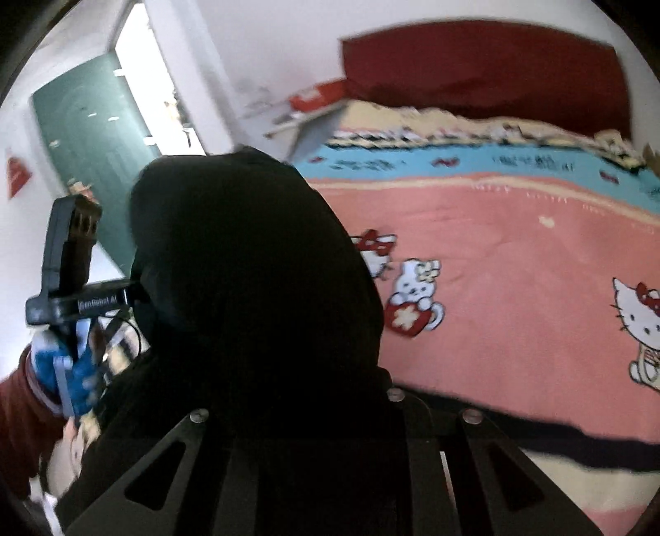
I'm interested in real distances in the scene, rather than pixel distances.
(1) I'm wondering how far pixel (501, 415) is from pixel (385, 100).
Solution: Roughly 131 cm
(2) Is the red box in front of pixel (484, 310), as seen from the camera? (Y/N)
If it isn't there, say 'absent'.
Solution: N
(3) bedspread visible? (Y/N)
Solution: Y
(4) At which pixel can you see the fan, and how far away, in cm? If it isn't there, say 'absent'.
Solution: absent
